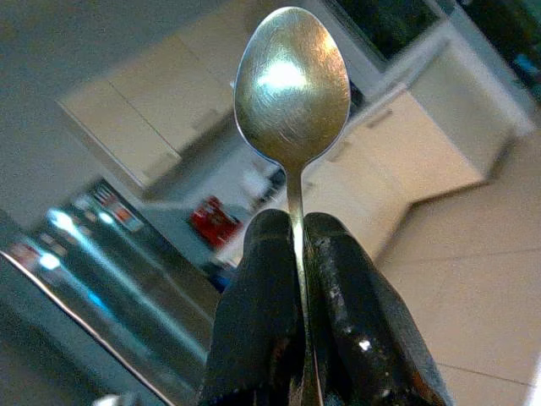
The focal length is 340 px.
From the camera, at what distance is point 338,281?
66 millimetres

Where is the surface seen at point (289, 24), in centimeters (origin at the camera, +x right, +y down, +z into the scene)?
(0.6, -6.1, 12.0)

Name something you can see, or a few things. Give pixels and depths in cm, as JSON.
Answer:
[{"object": "metal spoon", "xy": [292, 85], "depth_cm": 11.5}]

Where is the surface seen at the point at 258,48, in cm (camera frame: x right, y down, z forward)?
(-0.5, -5.3, 11.9)

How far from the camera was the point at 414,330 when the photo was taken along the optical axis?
6.2 cm

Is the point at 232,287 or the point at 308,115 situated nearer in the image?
the point at 232,287

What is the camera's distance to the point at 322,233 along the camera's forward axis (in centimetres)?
8.3

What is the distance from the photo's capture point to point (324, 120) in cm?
11.3

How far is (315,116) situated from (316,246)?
5.2 centimetres

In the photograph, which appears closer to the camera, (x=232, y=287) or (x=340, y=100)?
(x=232, y=287)

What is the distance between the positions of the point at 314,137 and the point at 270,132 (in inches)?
0.57

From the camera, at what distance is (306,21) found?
0.392ft

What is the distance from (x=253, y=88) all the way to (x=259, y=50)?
14mm

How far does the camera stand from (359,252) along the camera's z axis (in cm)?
7.4

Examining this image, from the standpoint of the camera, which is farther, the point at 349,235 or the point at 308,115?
the point at 308,115

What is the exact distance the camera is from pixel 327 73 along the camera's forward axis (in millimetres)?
116

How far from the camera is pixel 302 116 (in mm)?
114
